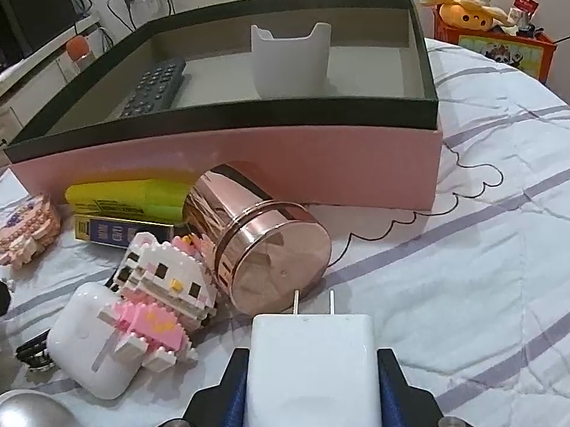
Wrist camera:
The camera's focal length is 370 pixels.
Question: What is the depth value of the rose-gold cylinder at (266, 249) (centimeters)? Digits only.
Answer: 12.7

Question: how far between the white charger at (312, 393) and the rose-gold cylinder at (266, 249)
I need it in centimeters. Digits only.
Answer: 5.3

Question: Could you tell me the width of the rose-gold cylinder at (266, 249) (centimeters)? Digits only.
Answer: 3.9

